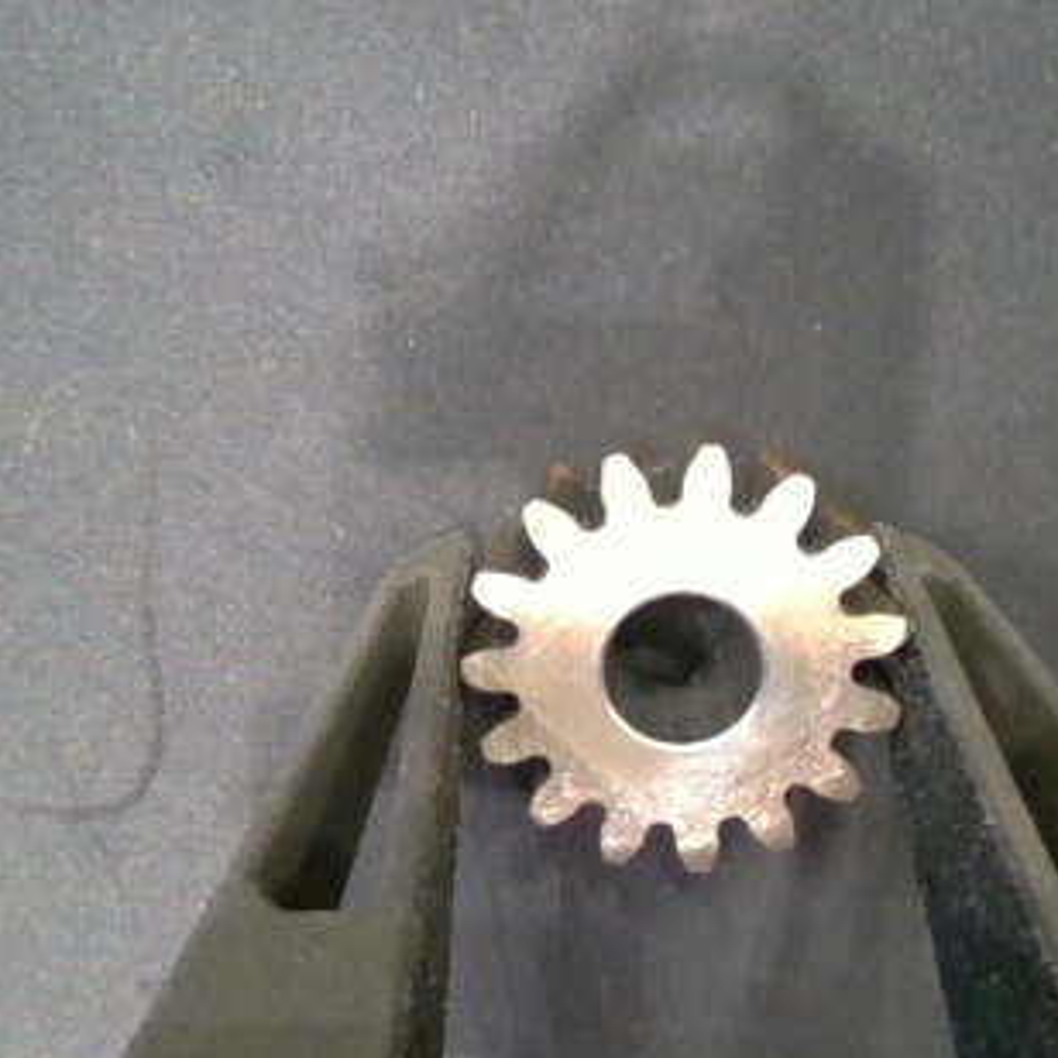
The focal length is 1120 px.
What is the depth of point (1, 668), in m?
0.135
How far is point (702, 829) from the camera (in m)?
0.115
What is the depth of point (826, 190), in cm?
11.4
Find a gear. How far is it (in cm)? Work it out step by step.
Position in the image: (702, 561)
Opposite edges: (664, 822), (709, 446)
Span in pixels = sqrt((709 - 664)**2 + (822 - 446)**2) = 379 px
Actual span ~ 3.8 cm
Distance from the camera = focal length * actual span / span in pixels = 1120 * 3.8 / 379 = 11.2 cm
